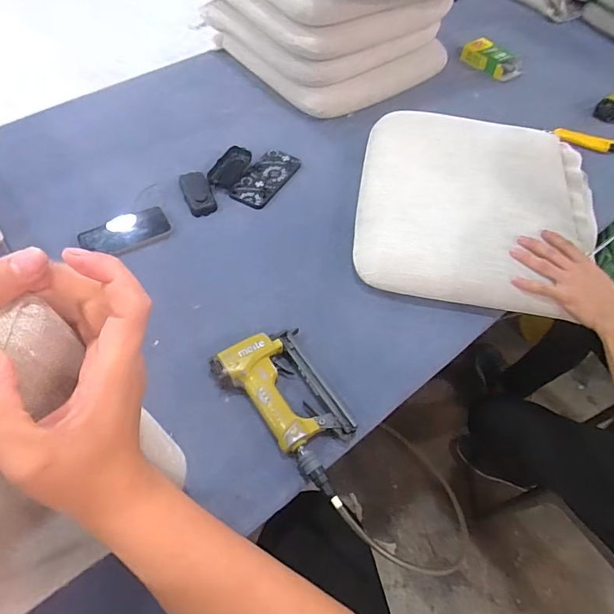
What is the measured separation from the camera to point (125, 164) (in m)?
0.938

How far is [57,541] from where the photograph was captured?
0.369m

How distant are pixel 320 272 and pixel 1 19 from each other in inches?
82.69

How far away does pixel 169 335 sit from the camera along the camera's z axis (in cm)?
70.9

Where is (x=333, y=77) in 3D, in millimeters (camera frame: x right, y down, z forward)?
(59, -517, 1013)

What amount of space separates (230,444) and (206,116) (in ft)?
2.630

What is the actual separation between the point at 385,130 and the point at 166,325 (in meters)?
0.612

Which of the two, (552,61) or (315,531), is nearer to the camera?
(315,531)

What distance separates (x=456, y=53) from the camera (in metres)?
1.325

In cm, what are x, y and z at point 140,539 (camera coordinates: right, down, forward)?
(-10.5, 14.6, 28.0)

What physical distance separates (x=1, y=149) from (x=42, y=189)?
181mm

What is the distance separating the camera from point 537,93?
1202 mm

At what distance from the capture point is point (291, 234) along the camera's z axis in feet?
2.768

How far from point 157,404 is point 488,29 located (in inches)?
57.72

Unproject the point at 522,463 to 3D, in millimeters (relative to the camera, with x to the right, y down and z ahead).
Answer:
(561, 410, 1188)

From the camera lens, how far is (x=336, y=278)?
778 mm

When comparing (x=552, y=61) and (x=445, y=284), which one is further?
(x=552, y=61)

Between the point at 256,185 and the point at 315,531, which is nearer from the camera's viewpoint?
the point at 315,531

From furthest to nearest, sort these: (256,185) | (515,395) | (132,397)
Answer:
(515,395) > (256,185) > (132,397)

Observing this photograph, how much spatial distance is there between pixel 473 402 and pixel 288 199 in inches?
34.92

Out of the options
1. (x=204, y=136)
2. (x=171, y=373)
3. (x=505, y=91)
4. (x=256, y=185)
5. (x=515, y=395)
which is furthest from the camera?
(x=515, y=395)

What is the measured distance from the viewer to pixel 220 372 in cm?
63.9

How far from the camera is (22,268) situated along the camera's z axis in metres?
0.240
